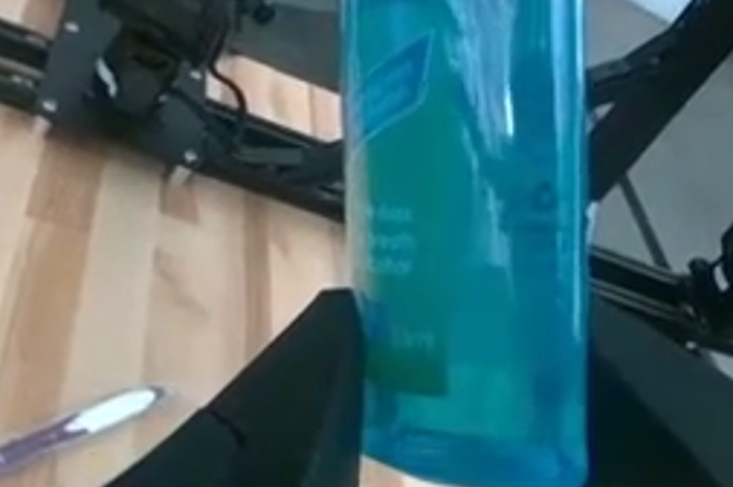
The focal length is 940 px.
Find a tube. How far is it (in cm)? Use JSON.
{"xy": [462, 140], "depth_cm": 9.1}
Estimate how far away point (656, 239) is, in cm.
292.6
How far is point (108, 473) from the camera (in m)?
0.498
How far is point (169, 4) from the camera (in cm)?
62.4
